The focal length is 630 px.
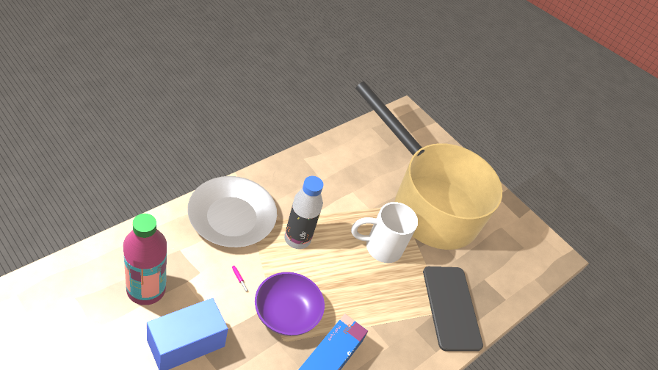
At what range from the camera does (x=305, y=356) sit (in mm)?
935

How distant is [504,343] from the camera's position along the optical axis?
2099 mm

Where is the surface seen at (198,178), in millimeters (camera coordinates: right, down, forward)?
(-468, -22, 2274)

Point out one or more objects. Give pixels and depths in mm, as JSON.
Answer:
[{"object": "bowl", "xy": [289, 304], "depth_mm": 979}, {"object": "mug", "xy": [385, 238], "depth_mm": 1027}, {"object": "bottle", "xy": [145, 261], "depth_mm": 846}, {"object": "plate", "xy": [232, 211], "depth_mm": 1069}]

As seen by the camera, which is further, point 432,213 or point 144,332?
point 432,213

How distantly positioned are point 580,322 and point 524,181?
25.16 inches

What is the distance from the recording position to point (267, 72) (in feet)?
8.916

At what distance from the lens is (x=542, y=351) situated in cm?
210.9

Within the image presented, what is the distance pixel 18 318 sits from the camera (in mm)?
883

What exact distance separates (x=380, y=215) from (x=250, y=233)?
217 millimetres

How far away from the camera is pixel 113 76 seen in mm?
2511

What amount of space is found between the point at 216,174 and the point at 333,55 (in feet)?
2.987

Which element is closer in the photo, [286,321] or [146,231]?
[146,231]

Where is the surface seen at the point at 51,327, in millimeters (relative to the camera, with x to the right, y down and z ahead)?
(-387, 199, 885)

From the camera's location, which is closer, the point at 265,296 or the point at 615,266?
the point at 265,296

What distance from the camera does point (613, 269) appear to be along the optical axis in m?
2.407

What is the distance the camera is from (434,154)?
1164 millimetres

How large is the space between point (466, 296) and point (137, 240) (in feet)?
1.771
